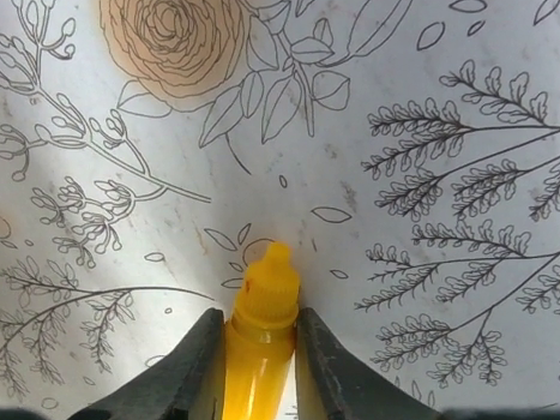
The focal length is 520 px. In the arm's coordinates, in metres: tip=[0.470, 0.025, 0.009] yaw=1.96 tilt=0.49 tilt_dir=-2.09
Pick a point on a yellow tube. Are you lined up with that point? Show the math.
Yellow tube: pixel (260, 335)
Where the gripper would land: (261, 320)
Gap right in the picture ≈ 0.003 m
Gap up in the picture ≈ 0.002 m
Picture right, in the arm's axes = (cos(yaw), sin(yaw)) = (cos(1.96), sin(1.96)) = (-0.379, 0.925)
Picture up, in the arm's axes = (-sin(yaw), cos(yaw)) = (-0.925, -0.379)
Move = gap right · picture right + gap up · picture up = 0.003 · (-0.379, 0.925) + 0.002 · (-0.925, -0.379) = (-0.003, 0.002) m
Goal = tip + move = (0.470, 0.025) + (-0.003, 0.002) = (0.467, 0.027) m
Length of the move = √((-0.003)² + 0.002²) = 0.004 m
Lined up (within 0.02 m)? 0.004 < 0.02, so yes
